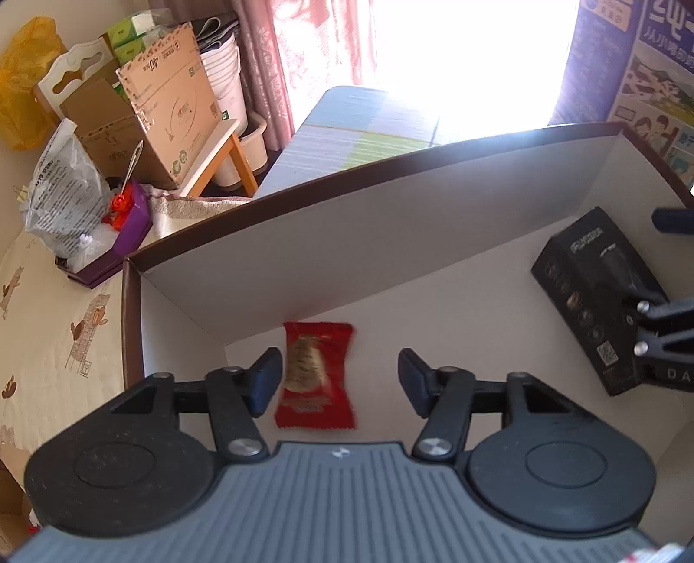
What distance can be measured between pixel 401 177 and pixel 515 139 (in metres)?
0.074

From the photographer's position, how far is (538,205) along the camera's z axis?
8.07 inches

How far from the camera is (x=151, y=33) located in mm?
655

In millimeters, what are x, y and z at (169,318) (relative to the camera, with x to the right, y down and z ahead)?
(-86, 22, 146)

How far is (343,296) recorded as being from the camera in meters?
0.215

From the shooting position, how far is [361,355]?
8.17 inches

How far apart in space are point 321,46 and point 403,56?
328 mm

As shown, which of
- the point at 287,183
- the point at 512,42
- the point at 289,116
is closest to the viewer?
the point at 287,183

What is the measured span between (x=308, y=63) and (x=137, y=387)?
1.362 metres

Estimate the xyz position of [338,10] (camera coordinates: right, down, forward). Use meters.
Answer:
(-0.008, -0.981, 0.893)

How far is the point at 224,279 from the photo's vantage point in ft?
0.511

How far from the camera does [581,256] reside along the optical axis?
0.180 metres

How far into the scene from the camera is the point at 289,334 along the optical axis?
207 mm

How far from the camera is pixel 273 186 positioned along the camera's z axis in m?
0.299

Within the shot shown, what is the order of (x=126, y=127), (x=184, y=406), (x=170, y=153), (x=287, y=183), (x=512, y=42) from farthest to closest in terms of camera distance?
(x=512, y=42) > (x=170, y=153) > (x=126, y=127) > (x=287, y=183) > (x=184, y=406)

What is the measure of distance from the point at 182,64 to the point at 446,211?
96.5cm

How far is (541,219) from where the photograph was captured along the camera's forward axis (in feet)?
0.743

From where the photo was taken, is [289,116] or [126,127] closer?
[126,127]

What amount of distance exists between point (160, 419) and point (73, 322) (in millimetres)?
780

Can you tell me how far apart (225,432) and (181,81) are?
101.5 centimetres

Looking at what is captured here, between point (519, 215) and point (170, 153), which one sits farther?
point (170, 153)

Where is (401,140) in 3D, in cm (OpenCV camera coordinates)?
(6.5, -14.5, 32.0)

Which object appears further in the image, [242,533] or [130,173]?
[130,173]
